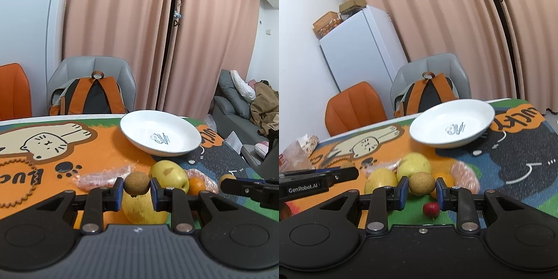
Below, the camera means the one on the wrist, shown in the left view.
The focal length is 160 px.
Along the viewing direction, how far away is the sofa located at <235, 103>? 1.712 m
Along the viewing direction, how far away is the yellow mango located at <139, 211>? 0.180 m
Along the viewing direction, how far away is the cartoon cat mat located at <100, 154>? 0.331 m
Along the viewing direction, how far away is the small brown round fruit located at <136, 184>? 0.133 m
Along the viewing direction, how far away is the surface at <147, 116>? 0.456 m
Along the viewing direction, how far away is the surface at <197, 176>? 0.282 m
